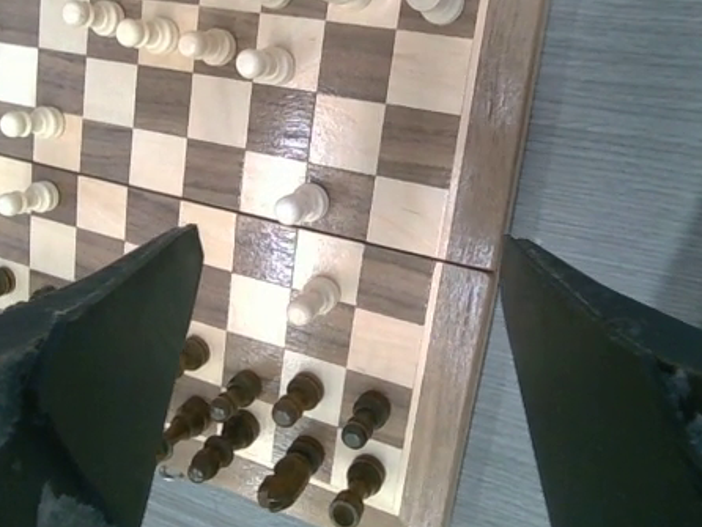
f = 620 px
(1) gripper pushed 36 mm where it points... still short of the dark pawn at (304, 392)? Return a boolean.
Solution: false
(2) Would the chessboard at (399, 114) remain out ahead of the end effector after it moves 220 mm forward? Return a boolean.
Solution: false
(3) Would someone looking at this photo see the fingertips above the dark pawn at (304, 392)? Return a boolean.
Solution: True.
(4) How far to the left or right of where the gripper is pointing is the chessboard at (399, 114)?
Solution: The left/right gap between the gripper fingers and the chessboard at (399, 114) measures 19 mm to the right.
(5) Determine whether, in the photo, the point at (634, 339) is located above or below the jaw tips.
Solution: The point at (634, 339) appears below the jaw tips in the photo.
